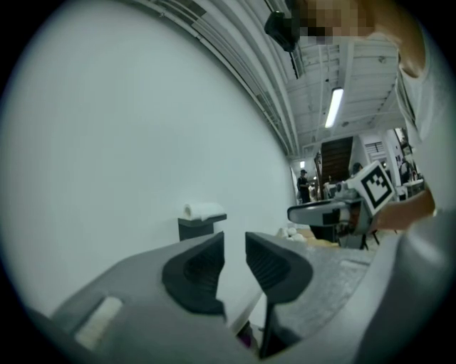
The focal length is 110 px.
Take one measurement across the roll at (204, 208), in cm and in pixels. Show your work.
True size: about 6.1 cm
Endpoints: (204, 202), (204, 220)
Size in the image = 220 - 202 = 18 px
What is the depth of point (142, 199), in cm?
26.5
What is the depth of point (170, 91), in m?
0.375
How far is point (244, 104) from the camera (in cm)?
112.2
